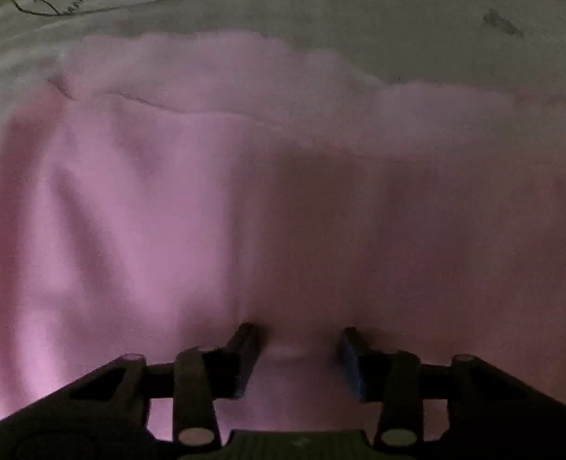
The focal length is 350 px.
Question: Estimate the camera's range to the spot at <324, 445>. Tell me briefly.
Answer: Maybe 5.7 cm.

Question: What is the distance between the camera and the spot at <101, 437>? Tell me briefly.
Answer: Around 5.4 cm.

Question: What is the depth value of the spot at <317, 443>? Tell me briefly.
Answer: The camera is 5.8 cm from the spot at <317, 443>.

